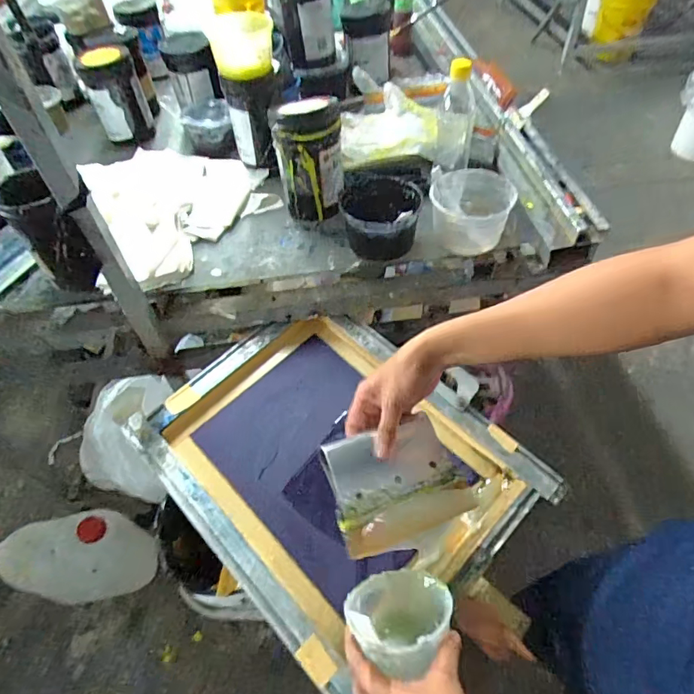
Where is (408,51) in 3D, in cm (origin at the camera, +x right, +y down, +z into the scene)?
(16.8, -81.3, 130.0)

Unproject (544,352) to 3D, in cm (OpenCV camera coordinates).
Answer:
(19.6, 0.5, 47.1)

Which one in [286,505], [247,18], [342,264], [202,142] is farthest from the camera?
[202,142]

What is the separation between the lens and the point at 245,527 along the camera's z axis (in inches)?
25.74

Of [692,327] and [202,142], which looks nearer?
[692,327]

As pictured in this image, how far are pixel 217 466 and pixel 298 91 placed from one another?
0.841 metres

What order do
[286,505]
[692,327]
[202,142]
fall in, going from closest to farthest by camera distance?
[692,327] < [286,505] < [202,142]

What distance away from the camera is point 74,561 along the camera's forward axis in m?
1.064

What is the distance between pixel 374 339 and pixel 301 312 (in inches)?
5.31

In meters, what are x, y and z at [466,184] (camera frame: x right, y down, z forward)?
(0.199, -0.271, 0.790)

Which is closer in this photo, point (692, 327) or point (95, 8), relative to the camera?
point (692, 327)

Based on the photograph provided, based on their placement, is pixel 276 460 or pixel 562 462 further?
pixel 562 462

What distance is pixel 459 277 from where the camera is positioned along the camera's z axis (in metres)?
0.792

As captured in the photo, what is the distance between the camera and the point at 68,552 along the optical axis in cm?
105.6

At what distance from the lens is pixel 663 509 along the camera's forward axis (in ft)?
5.293

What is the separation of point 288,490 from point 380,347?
0.881 ft

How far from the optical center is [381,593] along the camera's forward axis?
54.5cm

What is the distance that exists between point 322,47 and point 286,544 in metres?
1.016

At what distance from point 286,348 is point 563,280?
0.499 meters

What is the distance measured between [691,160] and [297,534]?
2469mm

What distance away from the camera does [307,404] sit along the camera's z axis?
77.2 centimetres

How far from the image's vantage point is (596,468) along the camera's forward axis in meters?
1.714

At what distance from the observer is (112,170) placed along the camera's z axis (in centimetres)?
92.8
